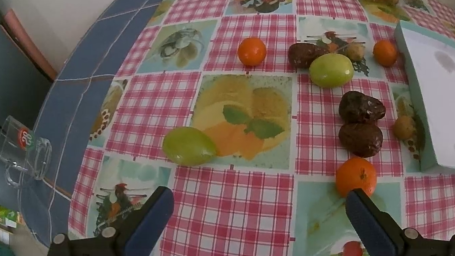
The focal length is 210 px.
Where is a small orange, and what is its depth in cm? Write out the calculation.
Position in the image: (251, 51)
Edges: (237, 51), (266, 51)
Apparent size = 266 - 237 = 29 px
True size ~ 3.4 cm
Distance from the camera = focal length * true size / apparent size = 210 * 3.4 / 29 = 24.6 cm
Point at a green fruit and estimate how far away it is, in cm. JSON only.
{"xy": [186, 146], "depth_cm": 18.2}
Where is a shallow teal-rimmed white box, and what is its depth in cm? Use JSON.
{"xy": [431, 164], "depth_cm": 15.6}
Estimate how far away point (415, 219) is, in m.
0.15
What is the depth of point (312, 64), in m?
0.22
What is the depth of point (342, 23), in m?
0.28
